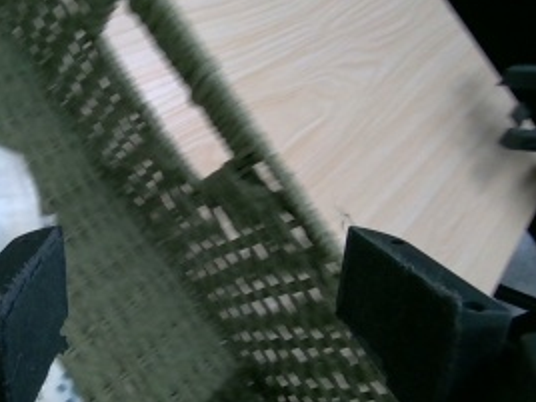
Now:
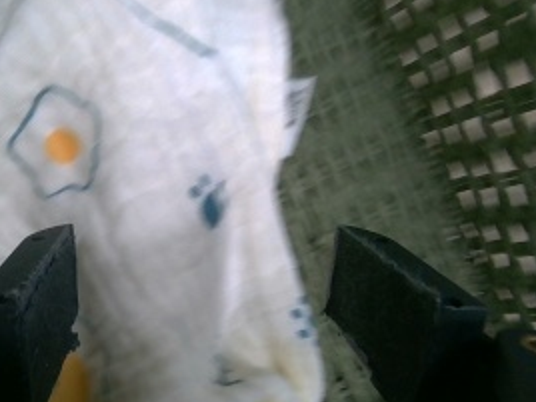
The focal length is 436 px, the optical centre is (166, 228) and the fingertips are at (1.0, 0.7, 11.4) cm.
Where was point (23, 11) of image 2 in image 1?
out of view
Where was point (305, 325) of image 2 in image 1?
[69, 395]
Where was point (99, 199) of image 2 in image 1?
out of view
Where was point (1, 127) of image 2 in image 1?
out of view
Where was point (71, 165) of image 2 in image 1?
out of view
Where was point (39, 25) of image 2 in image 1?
out of view
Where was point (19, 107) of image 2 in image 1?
out of view
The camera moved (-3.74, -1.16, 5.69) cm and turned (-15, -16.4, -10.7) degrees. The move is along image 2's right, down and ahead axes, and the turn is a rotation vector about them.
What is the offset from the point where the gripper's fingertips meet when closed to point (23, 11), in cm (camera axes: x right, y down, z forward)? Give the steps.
Match in image 1: out of view, so can't triangulate
Depth ~ 11.9 cm
Right of the camera = (x - centre x) * depth / focal length = (23 - 166) * 11.9 / 436 = -3.9 cm
Down from the camera = (y - centre y) * depth / focal length = (11 - 228) * 11.9 / 436 = -5.9 cm
Offset = (right, down, depth) - fingertips = (-3.9, -5.9, 11.9) - (1.0, 0.7, 11.4) = (-4.9, -6.6, 0.5) cm
Between the fingers? no
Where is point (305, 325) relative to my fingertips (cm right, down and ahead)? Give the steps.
Match in image 1: (69, 395)
Lens distortion: small
Corrected for the turn = (69, 395) rotated by (15, 16.4, 10.7) degrees = (181, 263)
Parallax in x = 181 - 305 = -124 px
Pixels from centre = 181 - 166 = 15 px
Depth = (focal length * move right - pixels from centre * move ahead) / parallax = (436 * (-3.74) - 15 * 5.69) / (-124) = (-1630.64 - 85.35) / (-124) = -1715.99 / (-124) = 13.8 cm
Right of the camera = (x - centre x) * depth / focal length = (305 - 166) * 13.8 / 436 = 4.4 cm
Down from the camera = (y - centre y) * depth / focal length = (325 - 228) * 13.8 / 436 = 3.1 cm
Offset = (right, down, depth) - fingertips = (4.4, 3.1, 13.8) - (1.0, 0.7, 11.4) = (3.4, 2.4, 2.4) cm
Between the fingers? no
